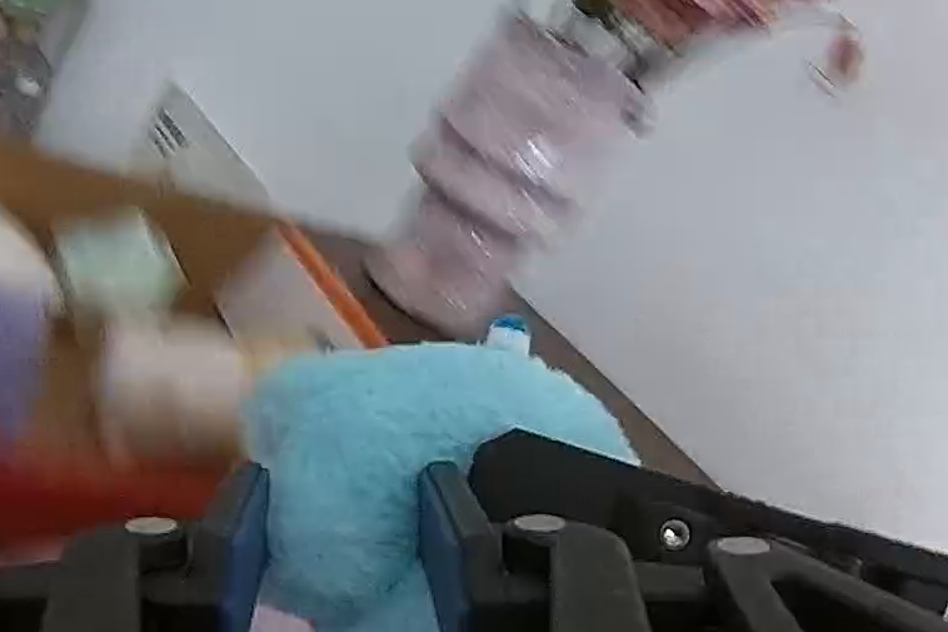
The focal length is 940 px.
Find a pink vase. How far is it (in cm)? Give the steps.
Location: (532, 119)
Opposite edges: (430, 127), (558, 227)
Span in the image = √((558 - 430)² + (227 - 127)²) = 162 px
Real span ≈ 12.3 cm
Depth = focal length × real span / span in the image = 940 × 12.3 / 162 = 71.4 cm
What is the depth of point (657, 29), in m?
0.510
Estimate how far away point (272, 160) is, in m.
1.348
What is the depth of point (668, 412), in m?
0.792
